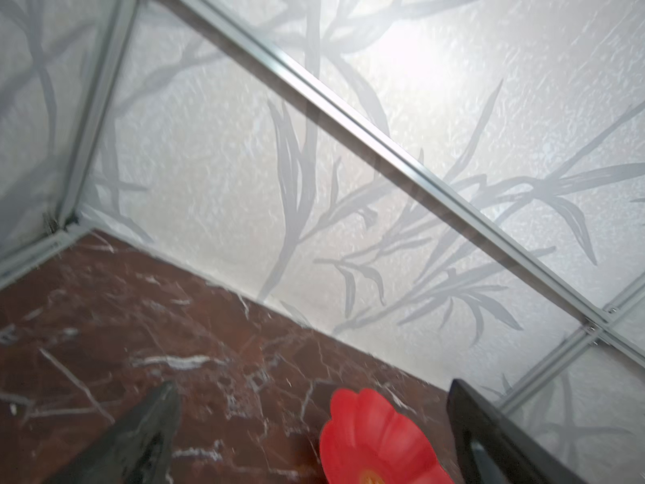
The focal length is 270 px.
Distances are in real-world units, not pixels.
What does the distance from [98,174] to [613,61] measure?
94.9 cm

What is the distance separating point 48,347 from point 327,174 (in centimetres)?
45.6

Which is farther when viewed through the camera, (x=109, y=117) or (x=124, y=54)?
(x=109, y=117)

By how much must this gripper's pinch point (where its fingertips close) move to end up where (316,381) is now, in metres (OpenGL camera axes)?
(-0.007, -0.189, -0.404)

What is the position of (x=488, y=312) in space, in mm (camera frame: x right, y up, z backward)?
(432, -172, -724)

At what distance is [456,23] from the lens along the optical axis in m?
0.45

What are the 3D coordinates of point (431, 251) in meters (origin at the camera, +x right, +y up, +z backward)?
(0.247, -0.019, -0.629)

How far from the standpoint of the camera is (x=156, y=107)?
444 mm

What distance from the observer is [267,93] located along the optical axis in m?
0.46

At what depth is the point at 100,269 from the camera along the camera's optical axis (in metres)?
0.41

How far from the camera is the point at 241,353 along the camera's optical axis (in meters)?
0.45

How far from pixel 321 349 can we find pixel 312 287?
125 mm

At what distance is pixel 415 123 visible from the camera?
509 millimetres

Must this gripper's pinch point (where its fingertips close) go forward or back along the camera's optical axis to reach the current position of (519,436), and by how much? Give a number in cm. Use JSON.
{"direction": "back", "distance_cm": 2.5}

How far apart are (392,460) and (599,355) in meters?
0.68

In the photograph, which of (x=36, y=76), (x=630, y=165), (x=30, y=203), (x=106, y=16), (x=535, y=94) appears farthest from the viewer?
(x=630, y=165)

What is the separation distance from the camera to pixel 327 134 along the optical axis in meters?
0.50

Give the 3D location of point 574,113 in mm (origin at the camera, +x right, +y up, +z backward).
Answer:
(487, 232, -543)

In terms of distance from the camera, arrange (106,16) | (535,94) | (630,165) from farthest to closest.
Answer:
(630,165) > (535,94) > (106,16)

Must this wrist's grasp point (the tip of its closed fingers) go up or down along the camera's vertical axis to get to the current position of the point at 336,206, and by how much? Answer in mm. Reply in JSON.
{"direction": "up", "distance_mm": 119}

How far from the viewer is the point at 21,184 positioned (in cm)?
37.5

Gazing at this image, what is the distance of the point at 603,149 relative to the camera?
581 millimetres

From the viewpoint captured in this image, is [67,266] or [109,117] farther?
[109,117]

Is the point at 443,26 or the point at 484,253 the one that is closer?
the point at 443,26

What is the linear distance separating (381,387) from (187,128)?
0.62 m

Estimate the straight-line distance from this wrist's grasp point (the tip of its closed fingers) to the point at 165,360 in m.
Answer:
0.35

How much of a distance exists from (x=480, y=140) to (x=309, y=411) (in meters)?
0.56
